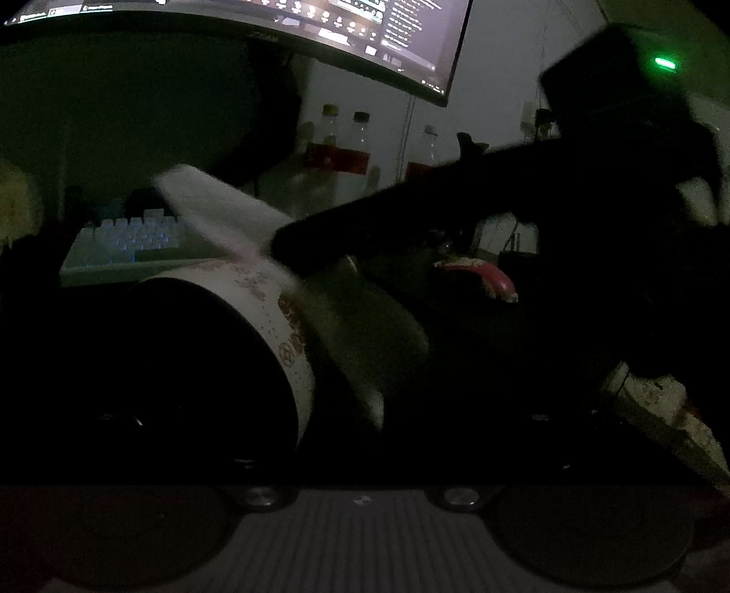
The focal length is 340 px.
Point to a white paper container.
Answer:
(283, 319)

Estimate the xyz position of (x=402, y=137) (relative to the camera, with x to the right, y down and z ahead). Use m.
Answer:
(0.077, -0.342, 0.620)

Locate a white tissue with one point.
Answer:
(214, 205)

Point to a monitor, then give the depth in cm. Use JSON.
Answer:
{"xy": [273, 23], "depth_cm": 24.0}

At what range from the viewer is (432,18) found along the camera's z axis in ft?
1.056

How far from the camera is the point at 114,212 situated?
1.191 feet

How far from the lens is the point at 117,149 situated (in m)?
0.348

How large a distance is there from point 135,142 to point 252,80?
195 millimetres

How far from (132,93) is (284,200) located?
1.018 feet

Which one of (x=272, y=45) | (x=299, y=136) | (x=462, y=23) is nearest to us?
(x=272, y=45)

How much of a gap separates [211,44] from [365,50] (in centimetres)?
24.5

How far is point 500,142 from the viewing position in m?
0.779

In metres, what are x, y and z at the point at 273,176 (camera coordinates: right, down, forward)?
(-0.145, -0.213, 0.508)

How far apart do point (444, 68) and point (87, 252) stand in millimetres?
469

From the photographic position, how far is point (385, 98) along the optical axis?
56.0 cm

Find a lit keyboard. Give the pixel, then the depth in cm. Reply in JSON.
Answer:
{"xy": [127, 241], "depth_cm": 26.9}

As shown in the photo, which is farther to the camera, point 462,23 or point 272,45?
point 462,23

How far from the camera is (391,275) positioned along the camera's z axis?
38.8 cm

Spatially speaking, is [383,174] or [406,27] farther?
[383,174]

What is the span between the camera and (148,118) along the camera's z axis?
1.159 ft

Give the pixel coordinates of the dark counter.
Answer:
(456, 346)

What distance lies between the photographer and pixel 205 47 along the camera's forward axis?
0.344 meters
